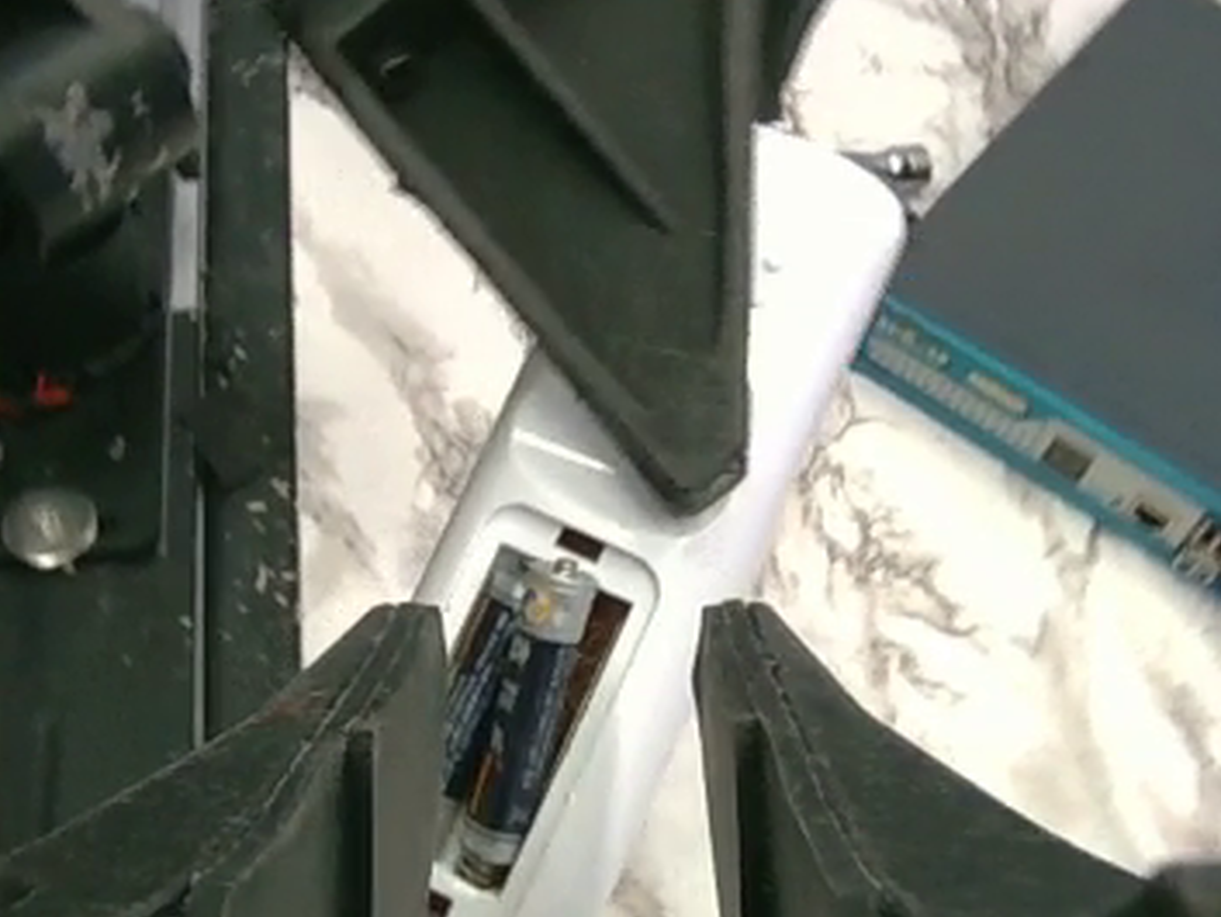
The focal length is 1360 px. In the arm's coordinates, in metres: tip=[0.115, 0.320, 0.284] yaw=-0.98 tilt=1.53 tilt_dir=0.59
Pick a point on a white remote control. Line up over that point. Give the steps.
White remote control: at (568, 586)
Where the gripper would land: (530, 804)
Error right in the picture ~ 0.003 m
Error up in the picture ~ 0.026 m
Picture right, in the arm's axes = (cos(yaw), sin(yaw)) = (cos(-0.98), sin(-0.98)) = (0.557, -0.830)
Picture up, in the arm's axes = (-sin(yaw), cos(yaw)) = (0.830, 0.557)
Move = error right * picture right + error up * picture up = 0.003 * (0.557, -0.830) + 0.026 * (0.830, 0.557) = (0.023, 0.012) m
Goal = tip + move = (0.115, 0.320) + (0.023, 0.012) = (0.138, 0.332) m
Length of the move = sqrt(0.023**2 + 0.012**2) = 0.026 m
Lined up to begin with (within 0.02 m)? 0.026 >= 0.02, so no
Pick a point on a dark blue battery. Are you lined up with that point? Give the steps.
Dark blue battery: at (537, 662)
Where the gripper would land: (530, 804)
Error right in the picture ~ -0.001 m
Error up in the picture ~ 0.017 m
Picture right, in the arm's axes = (cos(yaw), sin(yaw)) = (cos(-0.98), sin(-0.98)) = (0.557, -0.830)
Picture up, in the arm's axes = (-sin(yaw), cos(yaw)) = (0.830, 0.557)
Move = error right * picture right + error up * picture up = -0.001 * (0.557, -0.830) + 0.017 * (0.830, 0.557) = (0.014, 0.010) m
Goal = tip + move = (0.115, 0.320) + (0.014, 0.010) = (0.129, 0.330) m
Length of the move = sqrt(0.014**2 + 0.010**2) = 0.017 m
Lined up (within 0.02 m)? 0.017 < 0.02, so yes
